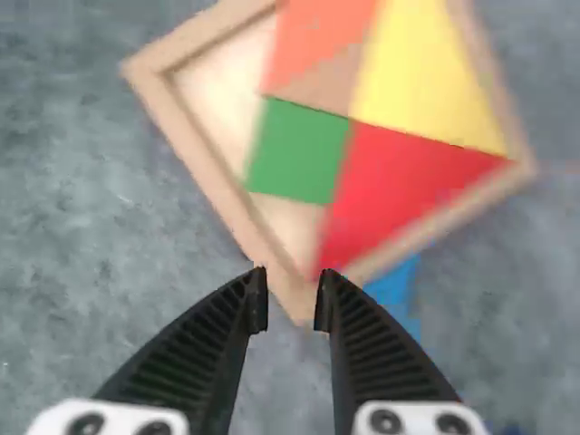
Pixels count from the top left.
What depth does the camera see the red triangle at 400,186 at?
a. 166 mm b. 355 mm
a
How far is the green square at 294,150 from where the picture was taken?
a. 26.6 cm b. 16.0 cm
b
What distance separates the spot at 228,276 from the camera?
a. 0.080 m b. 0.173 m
b
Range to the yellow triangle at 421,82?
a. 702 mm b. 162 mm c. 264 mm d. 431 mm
b
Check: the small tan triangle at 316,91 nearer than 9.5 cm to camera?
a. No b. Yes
a
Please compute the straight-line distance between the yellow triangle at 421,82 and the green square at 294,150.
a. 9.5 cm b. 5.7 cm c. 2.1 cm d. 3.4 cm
b
